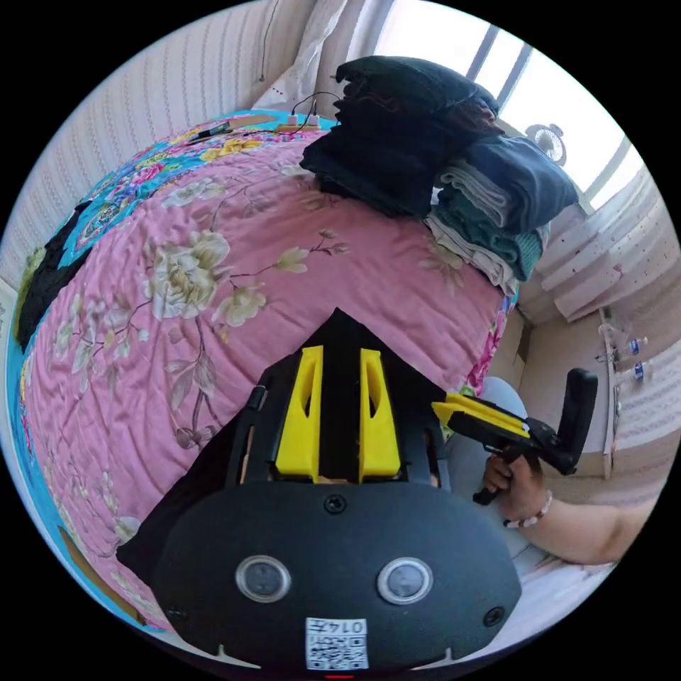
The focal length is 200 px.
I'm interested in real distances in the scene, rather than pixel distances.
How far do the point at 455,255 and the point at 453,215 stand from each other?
97 mm

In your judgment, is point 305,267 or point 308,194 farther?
point 308,194

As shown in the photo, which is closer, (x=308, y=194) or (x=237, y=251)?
(x=237, y=251)

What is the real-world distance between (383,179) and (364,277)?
21.2cm

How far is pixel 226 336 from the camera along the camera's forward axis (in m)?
0.23

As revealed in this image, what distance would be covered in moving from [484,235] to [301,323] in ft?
1.35

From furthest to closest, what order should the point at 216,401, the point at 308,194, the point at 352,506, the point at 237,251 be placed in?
the point at 308,194, the point at 237,251, the point at 216,401, the point at 352,506

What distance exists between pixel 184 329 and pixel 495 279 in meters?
0.56

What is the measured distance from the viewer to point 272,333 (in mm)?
239

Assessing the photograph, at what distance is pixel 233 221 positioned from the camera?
0.29m

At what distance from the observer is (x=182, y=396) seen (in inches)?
7.76

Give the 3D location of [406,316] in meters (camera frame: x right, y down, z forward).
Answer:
(0.092, -0.047, 0.284)

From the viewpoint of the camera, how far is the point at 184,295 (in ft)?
0.79

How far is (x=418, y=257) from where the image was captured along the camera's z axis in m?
0.33

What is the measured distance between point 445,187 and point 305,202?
0.33 m

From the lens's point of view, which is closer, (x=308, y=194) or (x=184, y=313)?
(x=184, y=313)

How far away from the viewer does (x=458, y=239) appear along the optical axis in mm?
354

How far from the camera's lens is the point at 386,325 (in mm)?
272

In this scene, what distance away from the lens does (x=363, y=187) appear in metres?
0.32

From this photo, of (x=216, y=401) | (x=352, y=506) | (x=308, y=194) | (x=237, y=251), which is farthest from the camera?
(x=308, y=194)

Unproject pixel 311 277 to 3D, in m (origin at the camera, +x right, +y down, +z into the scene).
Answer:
(-0.046, -0.102, 0.274)

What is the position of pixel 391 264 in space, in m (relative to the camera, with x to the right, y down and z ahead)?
(0.081, -0.139, 0.311)

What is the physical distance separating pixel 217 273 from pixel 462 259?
47.0cm
